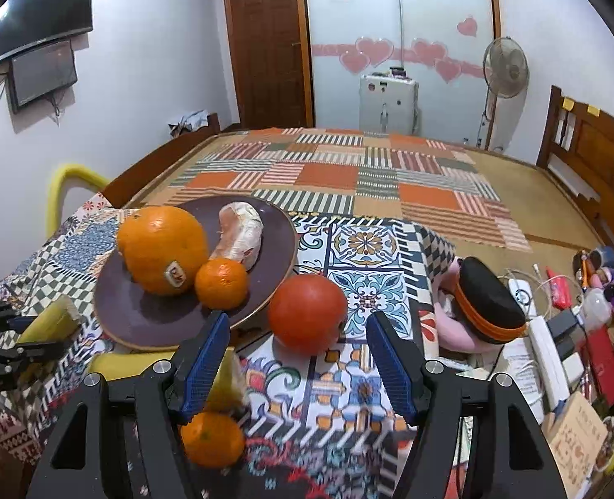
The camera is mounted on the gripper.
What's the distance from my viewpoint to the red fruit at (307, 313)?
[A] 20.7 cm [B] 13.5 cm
[B] 13.5 cm
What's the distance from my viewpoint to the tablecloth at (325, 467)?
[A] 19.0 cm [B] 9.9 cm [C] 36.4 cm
[B] 9.9 cm
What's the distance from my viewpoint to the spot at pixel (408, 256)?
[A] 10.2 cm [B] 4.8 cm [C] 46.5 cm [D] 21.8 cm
[D] 21.8 cm
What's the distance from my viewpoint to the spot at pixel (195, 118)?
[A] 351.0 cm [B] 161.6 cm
[B] 161.6 cm
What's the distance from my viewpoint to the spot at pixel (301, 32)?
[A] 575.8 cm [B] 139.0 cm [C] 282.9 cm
[B] 139.0 cm
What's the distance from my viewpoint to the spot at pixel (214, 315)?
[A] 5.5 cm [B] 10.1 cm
[B] 10.1 cm
